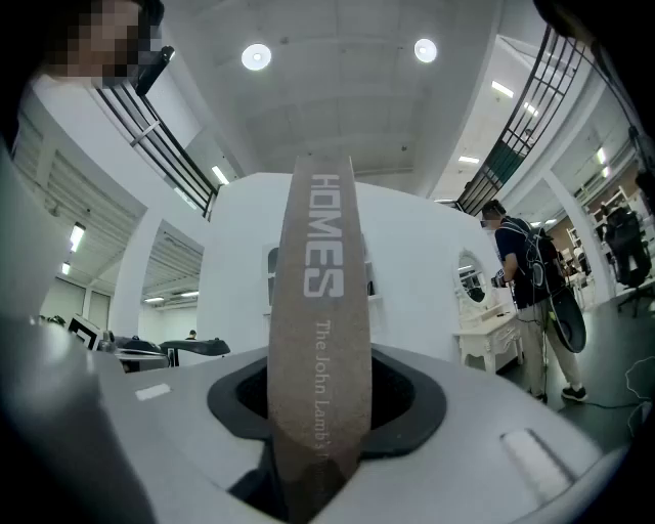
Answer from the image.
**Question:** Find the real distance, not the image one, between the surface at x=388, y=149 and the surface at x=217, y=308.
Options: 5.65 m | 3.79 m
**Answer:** 5.65 m

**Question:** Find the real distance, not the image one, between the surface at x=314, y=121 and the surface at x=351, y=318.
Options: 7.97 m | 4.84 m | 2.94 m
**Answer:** 4.84 m

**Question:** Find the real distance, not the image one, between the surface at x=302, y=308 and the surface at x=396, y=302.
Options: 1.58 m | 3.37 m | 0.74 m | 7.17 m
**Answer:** 1.58 m

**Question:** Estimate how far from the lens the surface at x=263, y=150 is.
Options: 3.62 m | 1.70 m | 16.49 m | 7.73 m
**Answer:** 3.62 m

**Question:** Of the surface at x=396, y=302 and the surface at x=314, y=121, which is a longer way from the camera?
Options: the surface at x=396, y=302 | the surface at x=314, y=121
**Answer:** the surface at x=314, y=121

